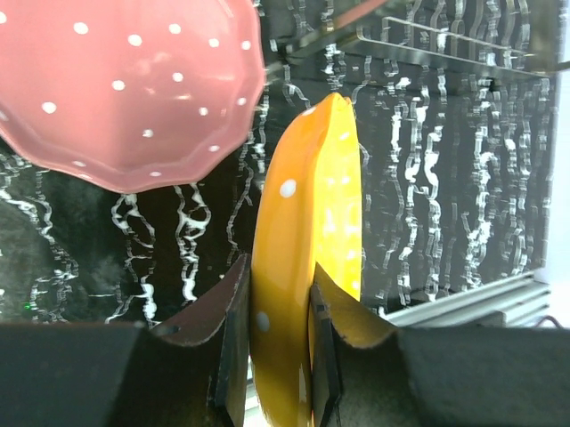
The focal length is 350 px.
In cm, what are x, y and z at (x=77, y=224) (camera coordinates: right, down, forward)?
(-14.7, 0.6, 24.3)

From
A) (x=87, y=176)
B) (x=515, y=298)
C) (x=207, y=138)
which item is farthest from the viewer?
(x=515, y=298)

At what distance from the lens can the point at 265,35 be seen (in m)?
0.31

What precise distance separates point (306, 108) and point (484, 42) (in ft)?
1.15

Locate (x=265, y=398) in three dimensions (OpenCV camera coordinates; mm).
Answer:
(-7, 63, 121)

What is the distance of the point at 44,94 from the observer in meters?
0.20

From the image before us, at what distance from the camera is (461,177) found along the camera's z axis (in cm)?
50.3

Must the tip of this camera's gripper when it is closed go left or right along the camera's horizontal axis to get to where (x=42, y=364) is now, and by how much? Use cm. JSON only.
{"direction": "left", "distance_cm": 2.0}

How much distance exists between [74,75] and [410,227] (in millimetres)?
389

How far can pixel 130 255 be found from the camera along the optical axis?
0.867 ft

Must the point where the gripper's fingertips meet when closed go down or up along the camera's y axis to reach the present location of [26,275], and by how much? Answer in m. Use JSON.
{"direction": "down", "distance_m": 0.020}

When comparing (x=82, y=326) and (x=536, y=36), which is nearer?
(x=82, y=326)

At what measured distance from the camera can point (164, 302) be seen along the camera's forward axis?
0.28 m

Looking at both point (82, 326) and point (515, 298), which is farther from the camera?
point (515, 298)

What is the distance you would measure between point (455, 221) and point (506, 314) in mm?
256

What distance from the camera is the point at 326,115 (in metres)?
0.15

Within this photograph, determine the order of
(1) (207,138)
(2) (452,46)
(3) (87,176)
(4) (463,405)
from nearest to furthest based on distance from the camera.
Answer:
(4) (463,405), (3) (87,176), (1) (207,138), (2) (452,46)

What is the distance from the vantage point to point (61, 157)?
20.0 centimetres

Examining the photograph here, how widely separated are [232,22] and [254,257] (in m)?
0.22

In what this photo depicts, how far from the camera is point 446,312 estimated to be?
0.52m

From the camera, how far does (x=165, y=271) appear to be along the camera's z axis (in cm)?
28.0

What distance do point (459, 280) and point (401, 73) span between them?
31.8cm

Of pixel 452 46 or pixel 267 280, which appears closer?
pixel 267 280

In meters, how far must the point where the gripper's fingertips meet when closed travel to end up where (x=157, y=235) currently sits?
0.16

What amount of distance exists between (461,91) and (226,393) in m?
0.54

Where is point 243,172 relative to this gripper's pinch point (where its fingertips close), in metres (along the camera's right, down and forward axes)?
(-0.036, -0.059, 0.161)

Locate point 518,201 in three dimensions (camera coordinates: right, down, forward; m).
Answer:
(0.413, -0.027, 0.611)
